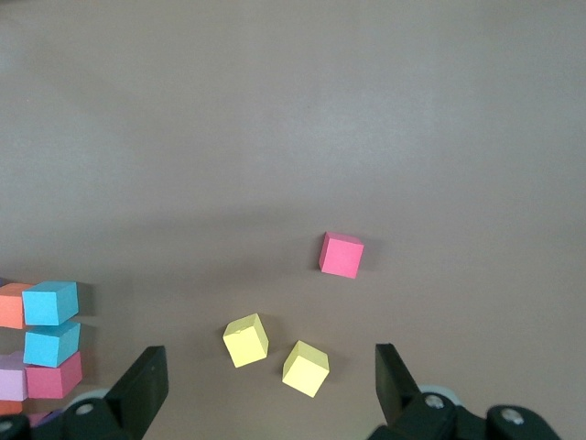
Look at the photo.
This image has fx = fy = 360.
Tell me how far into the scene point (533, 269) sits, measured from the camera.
65.5 cm
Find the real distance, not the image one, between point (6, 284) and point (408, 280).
75.8 cm
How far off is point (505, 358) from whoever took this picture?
68.2 cm
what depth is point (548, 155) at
62.2 cm
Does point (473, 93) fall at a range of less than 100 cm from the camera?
yes
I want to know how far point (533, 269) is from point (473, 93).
34.4 cm
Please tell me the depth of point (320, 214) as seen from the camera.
64.0 cm
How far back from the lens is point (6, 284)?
66.5 cm
